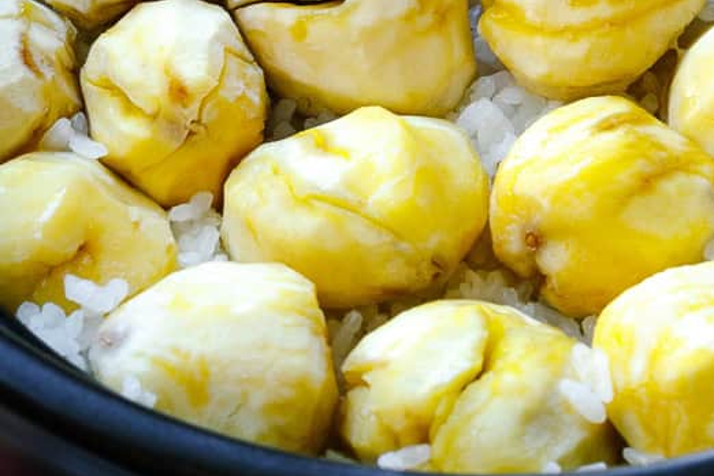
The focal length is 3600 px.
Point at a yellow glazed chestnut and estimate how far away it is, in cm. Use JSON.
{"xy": [472, 391], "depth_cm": 53.6}
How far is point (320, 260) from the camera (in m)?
0.555
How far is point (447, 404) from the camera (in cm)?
53.7
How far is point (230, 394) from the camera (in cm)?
53.2
